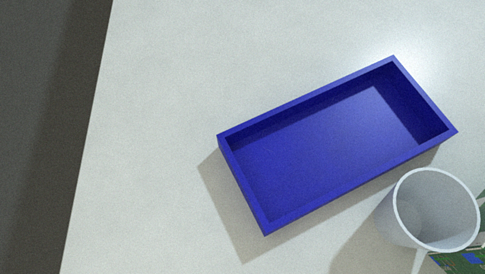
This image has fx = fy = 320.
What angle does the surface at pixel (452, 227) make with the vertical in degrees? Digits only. 9
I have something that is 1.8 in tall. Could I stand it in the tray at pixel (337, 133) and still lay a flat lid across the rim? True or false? False
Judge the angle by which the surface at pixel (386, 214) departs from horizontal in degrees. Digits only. 82
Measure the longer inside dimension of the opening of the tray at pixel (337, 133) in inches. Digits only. 10.2
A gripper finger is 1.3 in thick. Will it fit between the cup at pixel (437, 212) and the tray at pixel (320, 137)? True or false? False
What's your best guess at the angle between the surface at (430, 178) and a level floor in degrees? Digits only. 81
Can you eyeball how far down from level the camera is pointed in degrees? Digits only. 67
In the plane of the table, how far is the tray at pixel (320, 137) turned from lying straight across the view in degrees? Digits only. 27
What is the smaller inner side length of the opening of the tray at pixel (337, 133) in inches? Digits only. 4.6
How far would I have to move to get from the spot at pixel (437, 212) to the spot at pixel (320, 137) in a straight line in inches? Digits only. 6.4
